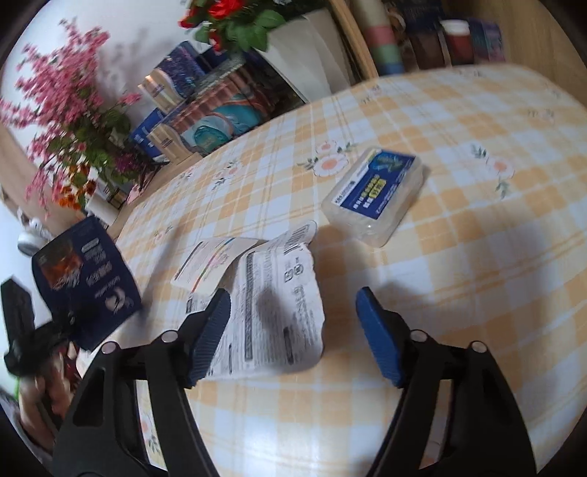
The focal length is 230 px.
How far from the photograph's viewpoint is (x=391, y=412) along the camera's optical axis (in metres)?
0.09

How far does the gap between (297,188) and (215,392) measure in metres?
0.21

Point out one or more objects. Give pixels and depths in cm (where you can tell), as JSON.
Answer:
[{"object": "printed paper sheet", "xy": [279, 308], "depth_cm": 11.9}, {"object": "clear plastic case", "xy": [374, 191]}, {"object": "folded leaflet", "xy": [206, 264], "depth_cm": 20.2}]

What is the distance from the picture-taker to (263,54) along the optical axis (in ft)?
1.08

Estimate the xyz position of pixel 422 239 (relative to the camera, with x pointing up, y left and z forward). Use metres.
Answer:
(-0.003, -0.089, 0.139)

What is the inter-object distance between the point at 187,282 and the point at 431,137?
11.49 inches

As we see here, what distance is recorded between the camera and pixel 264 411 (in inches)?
4.68

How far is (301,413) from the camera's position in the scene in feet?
0.36

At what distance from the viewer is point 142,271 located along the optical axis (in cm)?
31.7

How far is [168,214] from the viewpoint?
1.273 ft

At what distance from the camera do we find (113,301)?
0.21m

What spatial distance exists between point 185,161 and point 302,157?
1.869ft

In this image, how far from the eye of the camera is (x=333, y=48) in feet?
1.03

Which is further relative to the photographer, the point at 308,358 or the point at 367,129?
the point at 367,129

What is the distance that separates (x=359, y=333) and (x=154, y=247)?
359mm

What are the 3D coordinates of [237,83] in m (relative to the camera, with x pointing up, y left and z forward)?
(0.301, 0.113, 0.365)

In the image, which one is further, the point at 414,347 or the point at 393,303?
the point at 393,303

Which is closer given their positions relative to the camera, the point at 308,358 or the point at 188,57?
the point at 308,358
